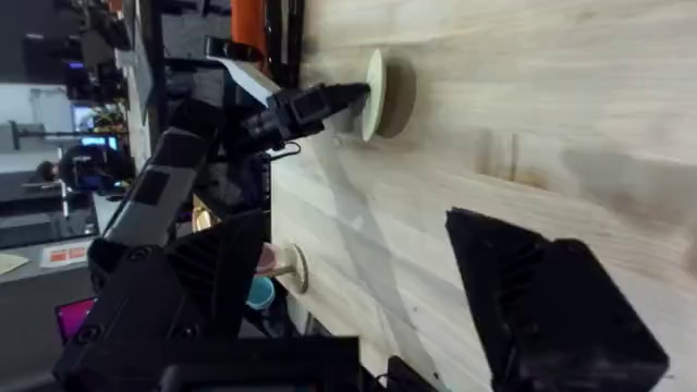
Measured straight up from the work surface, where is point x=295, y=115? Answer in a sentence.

Measured up from the work surface, point x=295, y=115 is at 99 mm.

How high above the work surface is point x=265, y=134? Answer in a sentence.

Measured up from the work surface, point x=265, y=134 is at 121 mm.

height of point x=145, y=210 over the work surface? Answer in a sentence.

Measured up from the work surface, point x=145, y=210 is at 286 mm.

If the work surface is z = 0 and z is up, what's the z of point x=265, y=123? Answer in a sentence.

Measured up from the work surface, point x=265, y=123 is at 121 mm.

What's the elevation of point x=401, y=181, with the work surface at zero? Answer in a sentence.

Relative to the work surface, the height of point x=401, y=181 is 0 mm.

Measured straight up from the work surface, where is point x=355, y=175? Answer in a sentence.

Measured up from the work surface, point x=355, y=175 is at 0 mm.

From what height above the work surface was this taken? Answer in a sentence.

The lens's height over the work surface is 341 mm.

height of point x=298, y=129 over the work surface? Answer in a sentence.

Relative to the work surface, the height of point x=298, y=129 is 94 mm.

